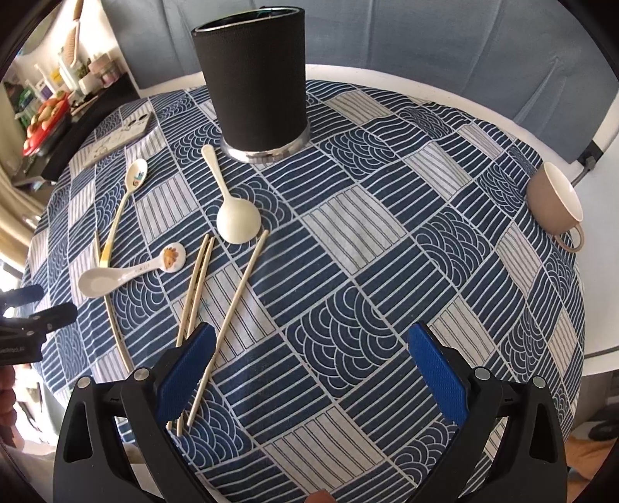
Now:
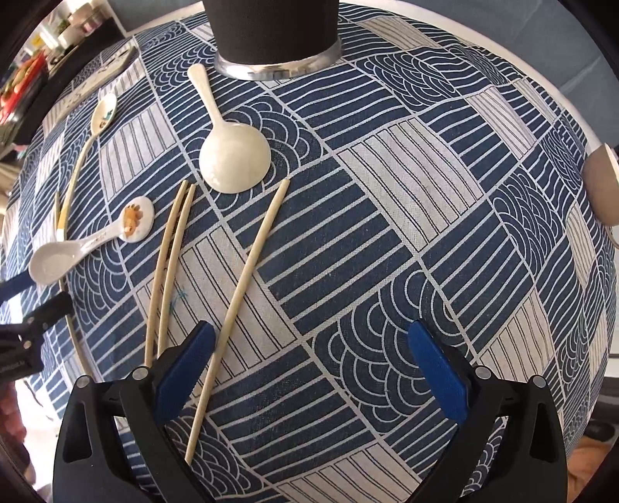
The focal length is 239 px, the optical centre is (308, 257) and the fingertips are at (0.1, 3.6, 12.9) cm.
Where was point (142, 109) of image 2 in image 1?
[168, 177]
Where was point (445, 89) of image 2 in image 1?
[385, 156]
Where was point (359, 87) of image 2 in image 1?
[319, 166]
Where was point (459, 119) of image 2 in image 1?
[393, 179]
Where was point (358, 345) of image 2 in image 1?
[314, 333]
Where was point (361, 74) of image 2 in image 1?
[322, 154]
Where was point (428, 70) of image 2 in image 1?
[374, 141]
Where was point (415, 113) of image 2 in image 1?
[358, 182]
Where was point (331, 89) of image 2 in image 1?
[300, 170]
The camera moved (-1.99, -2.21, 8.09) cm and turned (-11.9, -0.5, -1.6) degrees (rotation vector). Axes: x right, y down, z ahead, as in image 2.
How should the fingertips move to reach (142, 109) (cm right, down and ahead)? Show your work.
Same point in image 1: (168, 177)
Lens distortion: too large to triangulate
Depth by eye ≈ 14.5 cm
Right of the camera ≈ -15.0 cm
Down from the camera ≈ -13.4 cm
Offset = (right, down, depth) - fingertips = (-15.0, -13.4, 14.5) - (0.1, 3.6, 12.9) = (-15.1, -17.0, 1.6) cm
Would closing now pinch that exact spot? no
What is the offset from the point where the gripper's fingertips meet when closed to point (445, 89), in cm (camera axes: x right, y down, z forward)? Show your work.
Same point in image 1: (385, 156)
Lens distortion: too large to triangulate
Depth by eye ≈ 13.9 cm
Right of the camera ≈ 11.6 cm
Down from the camera ≈ -14.2 cm
Offset = (right, down, depth) - fingertips = (11.6, -14.2, 13.9) - (0.1, 3.6, 12.9) = (11.5, -17.8, 1.0) cm
Would closing now pinch that exact spot? no
